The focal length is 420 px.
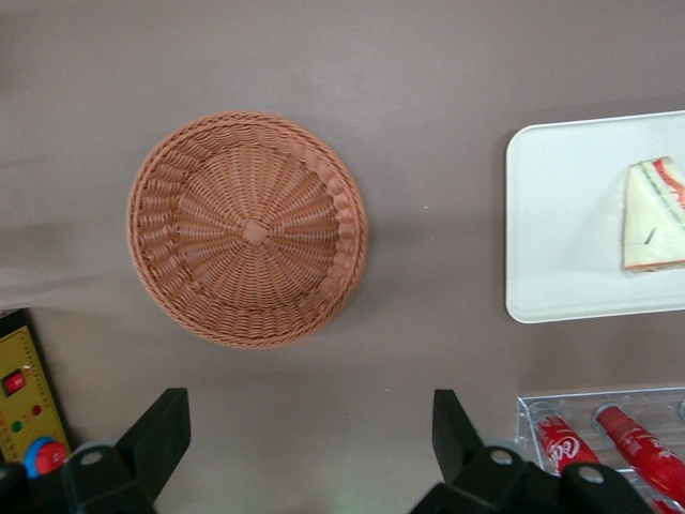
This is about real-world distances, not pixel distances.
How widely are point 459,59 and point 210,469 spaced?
0.69 m

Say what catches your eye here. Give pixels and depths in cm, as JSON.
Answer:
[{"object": "round brown wicker basket", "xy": [249, 227], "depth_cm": 54.0}, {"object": "cream tray", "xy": [557, 213], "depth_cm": 54.8}, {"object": "sandwich", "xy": [654, 213], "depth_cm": 49.6}]

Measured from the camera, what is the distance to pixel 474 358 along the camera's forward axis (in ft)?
1.99

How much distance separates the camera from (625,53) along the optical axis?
500mm

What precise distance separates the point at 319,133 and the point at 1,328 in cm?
48.7

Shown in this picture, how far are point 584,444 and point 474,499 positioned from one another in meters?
0.56

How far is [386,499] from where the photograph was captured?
67.0 centimetres

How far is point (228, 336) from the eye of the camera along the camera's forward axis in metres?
0.54

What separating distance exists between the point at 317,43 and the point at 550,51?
0.930 feet

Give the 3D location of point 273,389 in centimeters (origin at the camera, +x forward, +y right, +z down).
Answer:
(62.0, -10.8, 18.9)

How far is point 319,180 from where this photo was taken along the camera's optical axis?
1.728ft

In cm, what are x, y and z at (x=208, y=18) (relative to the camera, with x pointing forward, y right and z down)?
(49.4, -16.4, -29.2)

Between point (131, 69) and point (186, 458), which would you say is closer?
point (131, 69)

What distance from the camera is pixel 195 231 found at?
0.55 meters

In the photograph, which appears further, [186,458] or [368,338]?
[186,458]

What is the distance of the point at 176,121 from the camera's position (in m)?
0.52

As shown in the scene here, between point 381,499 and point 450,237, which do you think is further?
point 381,499

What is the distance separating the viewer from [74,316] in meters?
0.59
